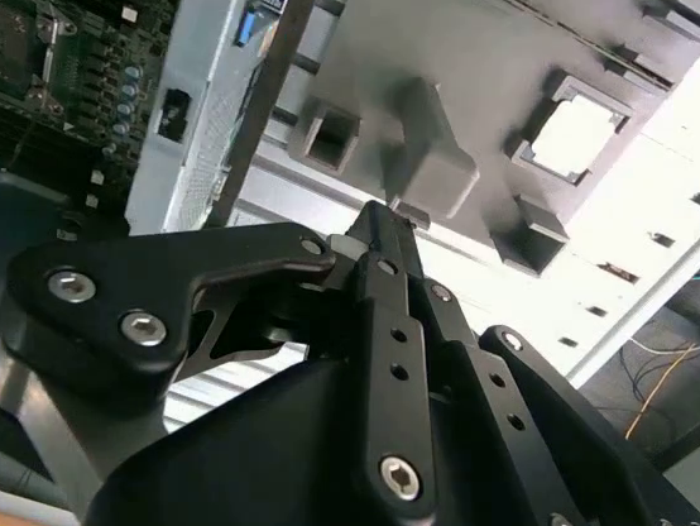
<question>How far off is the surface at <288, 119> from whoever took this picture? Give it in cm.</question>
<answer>The surface at <288, 119> sits 35.4 centimeters from the camera.</answer>
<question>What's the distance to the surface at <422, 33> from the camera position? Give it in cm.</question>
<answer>The picture puts the surface at <422, 33> at a depth of 31.5 centimeters.</answer>
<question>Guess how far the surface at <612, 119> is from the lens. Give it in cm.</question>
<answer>Measured from the camera, the surface at <612, 119> is 32.7 centimeters away.</answer>
